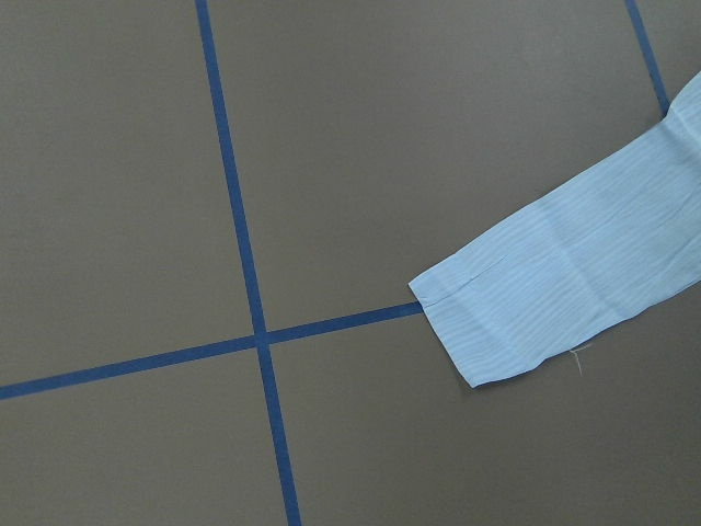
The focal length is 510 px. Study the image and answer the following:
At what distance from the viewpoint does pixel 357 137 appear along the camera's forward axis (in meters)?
0.447

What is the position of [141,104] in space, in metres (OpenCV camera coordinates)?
(-0.181, -0.139, 0.439)

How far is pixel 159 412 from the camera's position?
39.9 cm

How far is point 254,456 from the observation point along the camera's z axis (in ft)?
1.305

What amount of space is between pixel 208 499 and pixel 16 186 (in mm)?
298

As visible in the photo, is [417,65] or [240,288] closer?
[240,288]

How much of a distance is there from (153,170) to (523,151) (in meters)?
0.321

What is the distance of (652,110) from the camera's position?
0.469m

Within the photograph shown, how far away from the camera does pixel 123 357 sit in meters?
0.404

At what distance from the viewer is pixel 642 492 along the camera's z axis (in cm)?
41.1

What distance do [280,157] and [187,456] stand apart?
25.4 centimetres

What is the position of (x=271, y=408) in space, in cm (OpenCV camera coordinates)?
(-6.3, 11.3, 40.4)

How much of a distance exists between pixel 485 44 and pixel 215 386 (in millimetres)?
385

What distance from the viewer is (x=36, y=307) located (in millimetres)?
406

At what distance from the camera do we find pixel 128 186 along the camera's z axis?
0.427 m

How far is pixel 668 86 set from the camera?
0.473 meters

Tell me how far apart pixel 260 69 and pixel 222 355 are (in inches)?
9.87

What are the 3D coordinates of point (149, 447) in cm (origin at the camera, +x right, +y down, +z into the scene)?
(-15.6, 14.1, 39.4)

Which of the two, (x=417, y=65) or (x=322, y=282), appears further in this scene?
(x=417, y=65)

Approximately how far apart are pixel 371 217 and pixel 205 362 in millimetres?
181

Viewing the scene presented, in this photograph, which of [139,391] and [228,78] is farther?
[228,78]
